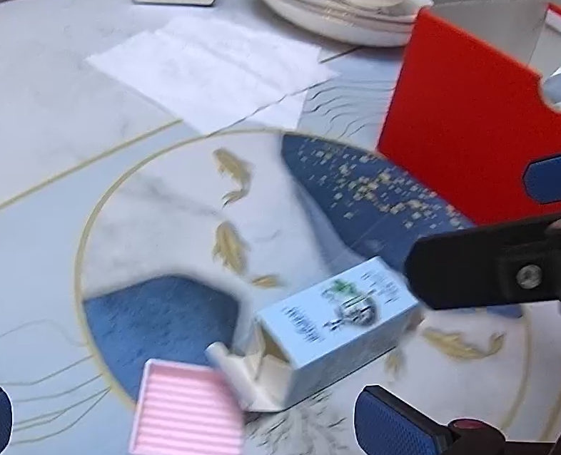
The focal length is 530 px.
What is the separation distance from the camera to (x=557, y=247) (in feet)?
0.320

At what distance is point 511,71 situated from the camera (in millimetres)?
274

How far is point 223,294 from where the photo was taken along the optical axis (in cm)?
24.9

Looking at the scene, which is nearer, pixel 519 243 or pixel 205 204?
pixel 519 243

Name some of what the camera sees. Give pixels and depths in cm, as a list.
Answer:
- pink tray (185, 422): 19.0 cm

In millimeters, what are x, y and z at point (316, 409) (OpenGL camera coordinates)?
(16, -75, -213)

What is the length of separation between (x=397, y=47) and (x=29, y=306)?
45.1cm

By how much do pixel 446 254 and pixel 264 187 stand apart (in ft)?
0.640

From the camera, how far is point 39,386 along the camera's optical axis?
19.2cm

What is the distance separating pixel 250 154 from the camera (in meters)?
0.335

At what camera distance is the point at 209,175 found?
31.2 centimetres

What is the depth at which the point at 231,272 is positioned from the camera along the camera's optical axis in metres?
0.260

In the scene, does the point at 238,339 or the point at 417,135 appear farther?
the point at 417,135

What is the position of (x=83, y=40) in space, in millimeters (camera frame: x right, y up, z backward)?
(-164, 165, -422)

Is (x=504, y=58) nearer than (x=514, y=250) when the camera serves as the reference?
No

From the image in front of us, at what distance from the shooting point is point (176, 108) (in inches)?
14.09

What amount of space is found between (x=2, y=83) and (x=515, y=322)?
1.254 ft

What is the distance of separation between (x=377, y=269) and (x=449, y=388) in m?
0.067
